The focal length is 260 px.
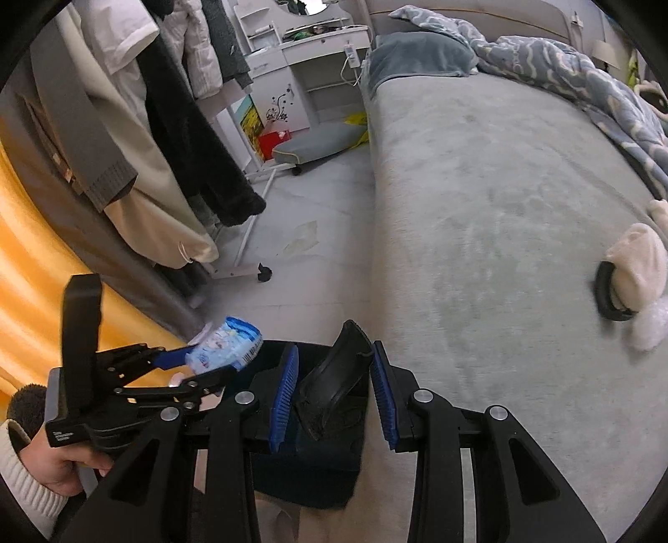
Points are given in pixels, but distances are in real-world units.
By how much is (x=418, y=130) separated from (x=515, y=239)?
26.3 centimetres

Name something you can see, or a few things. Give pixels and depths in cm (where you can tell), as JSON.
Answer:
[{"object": "black ring", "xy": [606, 293]}, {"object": "blue patterned blanket", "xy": [585, 84]}, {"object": "grey bed", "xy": [480, 209], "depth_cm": 20.8}]

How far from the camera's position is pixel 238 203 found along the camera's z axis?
1.731 feet

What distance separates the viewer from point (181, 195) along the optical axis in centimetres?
45.5

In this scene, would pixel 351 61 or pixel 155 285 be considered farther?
pixel 351 61

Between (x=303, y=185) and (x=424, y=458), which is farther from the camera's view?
(x=303, y=185)

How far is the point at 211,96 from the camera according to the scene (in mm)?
693

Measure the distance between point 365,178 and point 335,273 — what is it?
503 mm

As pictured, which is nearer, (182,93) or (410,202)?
(410,202)

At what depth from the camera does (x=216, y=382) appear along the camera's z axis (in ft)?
0.589

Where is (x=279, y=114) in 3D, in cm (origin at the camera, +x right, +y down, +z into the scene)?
(-33.7, -103.8, 132.8)

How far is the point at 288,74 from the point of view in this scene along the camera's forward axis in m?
1.106

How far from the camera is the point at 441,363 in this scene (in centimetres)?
14.9

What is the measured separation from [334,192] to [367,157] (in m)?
0.306

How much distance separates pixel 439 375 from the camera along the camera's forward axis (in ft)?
0.475

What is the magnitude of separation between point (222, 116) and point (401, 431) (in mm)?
1352

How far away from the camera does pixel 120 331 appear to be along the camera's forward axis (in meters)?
0.434

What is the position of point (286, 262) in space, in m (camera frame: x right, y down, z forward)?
(-0.159, -0.066, 0.859)
